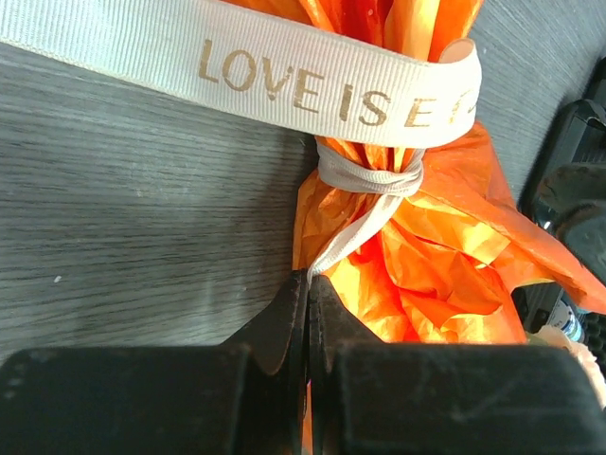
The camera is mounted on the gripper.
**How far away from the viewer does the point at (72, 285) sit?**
Seen from the camera, the point at (72, 285) lies at a depth of 4.6 inches.

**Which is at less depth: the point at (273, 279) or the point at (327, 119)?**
Weighing the point at (273, 279) against the point at (327, 119) for camera distance, the nearer is the point at (327, 119).

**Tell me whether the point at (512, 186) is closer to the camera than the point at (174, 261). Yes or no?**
no

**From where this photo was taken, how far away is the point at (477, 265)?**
The z-distance from the camera to the point at (477, 265) is 6.4 inches.

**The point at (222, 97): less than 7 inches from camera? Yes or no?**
yes

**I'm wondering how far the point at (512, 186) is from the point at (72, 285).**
The point at (512, 186) lies at a distance from the point at (72, 285) of about 13.6 inches.

